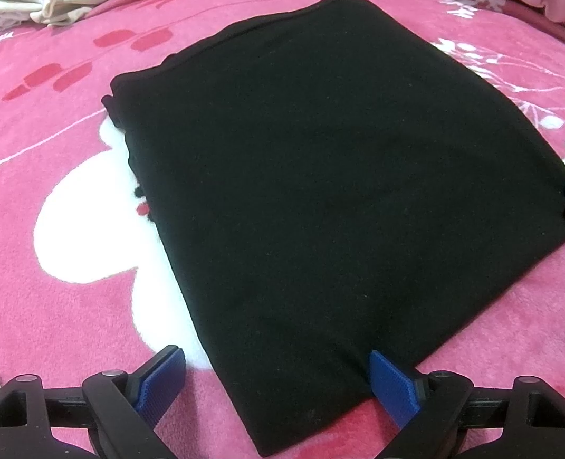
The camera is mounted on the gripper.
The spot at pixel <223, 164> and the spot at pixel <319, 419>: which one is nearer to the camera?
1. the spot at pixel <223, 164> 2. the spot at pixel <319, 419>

2

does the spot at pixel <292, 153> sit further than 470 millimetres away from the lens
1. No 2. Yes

1

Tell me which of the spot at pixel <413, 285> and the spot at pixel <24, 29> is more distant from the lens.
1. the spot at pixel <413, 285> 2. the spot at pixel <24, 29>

2

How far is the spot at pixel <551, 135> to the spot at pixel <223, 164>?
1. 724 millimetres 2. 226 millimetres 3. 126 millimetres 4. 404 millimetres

2

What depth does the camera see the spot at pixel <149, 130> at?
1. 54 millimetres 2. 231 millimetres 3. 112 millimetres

2

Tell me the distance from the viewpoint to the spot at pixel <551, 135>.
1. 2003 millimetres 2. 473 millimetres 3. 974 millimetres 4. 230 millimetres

4

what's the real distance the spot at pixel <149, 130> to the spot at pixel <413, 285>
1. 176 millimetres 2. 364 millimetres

1

